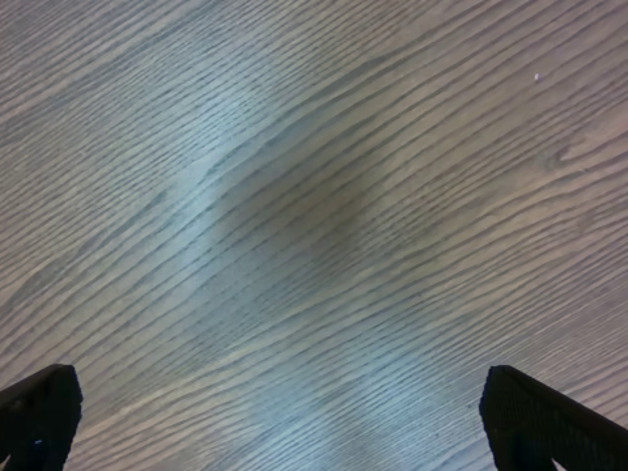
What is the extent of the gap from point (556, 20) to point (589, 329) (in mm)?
218

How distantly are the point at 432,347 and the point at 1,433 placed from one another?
0.296m

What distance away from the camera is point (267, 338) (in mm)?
308

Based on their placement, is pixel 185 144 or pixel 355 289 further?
pixel 355 289

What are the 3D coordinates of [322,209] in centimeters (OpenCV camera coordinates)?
(0.5, -1.8, 29.4)

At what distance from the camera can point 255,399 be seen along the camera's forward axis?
0.317 meters

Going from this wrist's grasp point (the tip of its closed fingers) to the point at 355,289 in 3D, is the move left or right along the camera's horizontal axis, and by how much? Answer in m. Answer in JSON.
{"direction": "right", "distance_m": 0.038}

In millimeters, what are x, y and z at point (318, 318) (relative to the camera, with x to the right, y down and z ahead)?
(3, 60, 309)

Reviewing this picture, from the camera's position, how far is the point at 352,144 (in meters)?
0.288

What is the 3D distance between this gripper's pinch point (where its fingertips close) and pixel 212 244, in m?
0.208

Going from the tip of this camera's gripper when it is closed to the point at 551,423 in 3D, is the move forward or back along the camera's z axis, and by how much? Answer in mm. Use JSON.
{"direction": "back", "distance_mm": 19}

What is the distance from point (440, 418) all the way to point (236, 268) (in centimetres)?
19.5

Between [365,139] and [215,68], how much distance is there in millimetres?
109

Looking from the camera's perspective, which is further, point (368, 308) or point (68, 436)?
point (368, 308)

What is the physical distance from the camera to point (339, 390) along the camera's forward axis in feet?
1.056

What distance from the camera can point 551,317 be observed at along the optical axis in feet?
1.075

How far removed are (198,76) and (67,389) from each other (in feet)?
0.750

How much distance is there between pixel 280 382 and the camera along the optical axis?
0.316 m

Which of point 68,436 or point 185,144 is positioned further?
point 185,144

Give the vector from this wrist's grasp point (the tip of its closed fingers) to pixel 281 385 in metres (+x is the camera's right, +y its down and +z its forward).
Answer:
(-0.015, 0.077, 0.222)

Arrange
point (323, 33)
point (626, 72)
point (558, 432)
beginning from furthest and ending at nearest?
1. point (626, 72)
2. point (323, 33)
3. point (558, 432)

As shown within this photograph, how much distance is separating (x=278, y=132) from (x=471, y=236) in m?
0.153

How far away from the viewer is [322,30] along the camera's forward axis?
0.272 metres

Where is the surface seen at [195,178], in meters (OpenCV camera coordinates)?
(-0.080, -0.038, 0.281)

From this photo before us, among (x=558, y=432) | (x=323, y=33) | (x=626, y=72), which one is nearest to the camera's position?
(x=558, y=432)

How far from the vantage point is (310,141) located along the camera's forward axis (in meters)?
0.284

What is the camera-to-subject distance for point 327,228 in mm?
297
